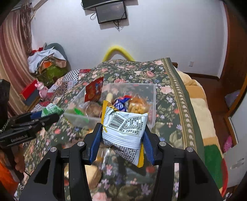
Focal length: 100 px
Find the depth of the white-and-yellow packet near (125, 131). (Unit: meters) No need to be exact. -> Roughly 0.10 m.
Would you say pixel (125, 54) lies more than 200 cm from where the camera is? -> Nope.
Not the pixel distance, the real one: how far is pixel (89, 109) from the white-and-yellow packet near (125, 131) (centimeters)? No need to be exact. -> Looks like 20 cm.
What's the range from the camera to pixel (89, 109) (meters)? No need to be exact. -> 0.27 m.
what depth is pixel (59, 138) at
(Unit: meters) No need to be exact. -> 0.27 m, roughly.
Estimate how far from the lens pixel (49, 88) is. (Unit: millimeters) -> Approximately 885 mm.
